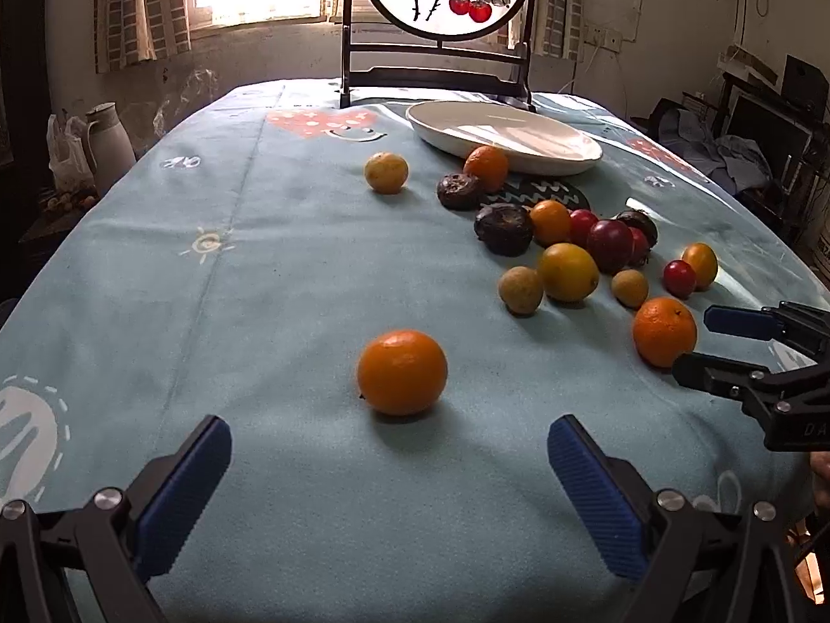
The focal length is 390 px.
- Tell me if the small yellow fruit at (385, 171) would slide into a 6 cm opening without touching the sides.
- Yep.
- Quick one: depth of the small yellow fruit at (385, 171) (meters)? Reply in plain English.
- In this image, the depth of the small yellow fruit at (385, 171) is roughly 0.330 m.
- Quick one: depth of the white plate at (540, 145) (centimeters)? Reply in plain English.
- The white plate at (540, 145) lies at roughly 47.9 cm from the camera.
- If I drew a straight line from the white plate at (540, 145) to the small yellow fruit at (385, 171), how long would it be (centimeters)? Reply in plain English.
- The distance separating the white plate at (540, 145) and the small yellow fruit at (385, 171) is roughly 28.0 cm.
